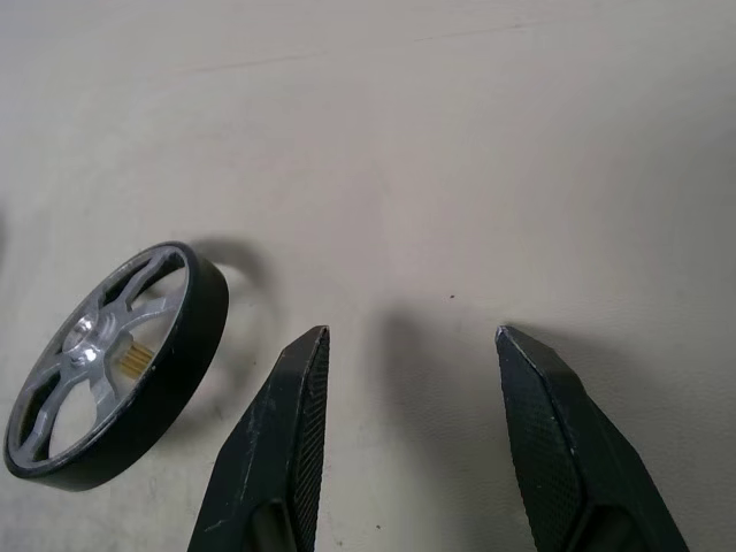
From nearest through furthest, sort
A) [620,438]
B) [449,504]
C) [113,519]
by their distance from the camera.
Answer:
[620,438] < [449,504] < [113,519]

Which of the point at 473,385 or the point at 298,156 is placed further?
the point at 298,156

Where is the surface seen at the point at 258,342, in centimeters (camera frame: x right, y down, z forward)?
(-3.2, 2.0, 13.8)

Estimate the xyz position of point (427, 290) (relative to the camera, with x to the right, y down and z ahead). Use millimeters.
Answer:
(17, 4, 119)

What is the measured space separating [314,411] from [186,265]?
0.220ft

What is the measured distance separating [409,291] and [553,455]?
2.34 inches

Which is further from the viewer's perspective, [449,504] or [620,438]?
[449,504]

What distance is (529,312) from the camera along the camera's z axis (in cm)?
10.6

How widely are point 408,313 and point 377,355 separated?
0.014 m

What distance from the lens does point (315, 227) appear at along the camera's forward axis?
14.7 centimetres

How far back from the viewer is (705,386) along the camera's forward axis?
0.286ft

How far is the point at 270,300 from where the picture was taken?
0.142 metres

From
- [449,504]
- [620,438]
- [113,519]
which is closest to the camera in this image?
[620,438]

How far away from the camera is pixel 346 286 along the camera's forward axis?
5.17 inches

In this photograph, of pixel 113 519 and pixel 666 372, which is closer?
pixel 666 372

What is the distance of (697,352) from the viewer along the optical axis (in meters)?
0.090

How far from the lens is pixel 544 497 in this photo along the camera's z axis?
0.239 feet

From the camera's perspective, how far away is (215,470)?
6.6 centimetres

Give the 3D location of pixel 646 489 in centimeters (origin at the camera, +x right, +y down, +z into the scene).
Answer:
(3.9, 2.9, 6.1)

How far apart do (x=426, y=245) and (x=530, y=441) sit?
0.061 metres

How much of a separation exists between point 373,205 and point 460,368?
5.8 centimetres

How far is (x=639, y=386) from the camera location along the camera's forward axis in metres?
0.092
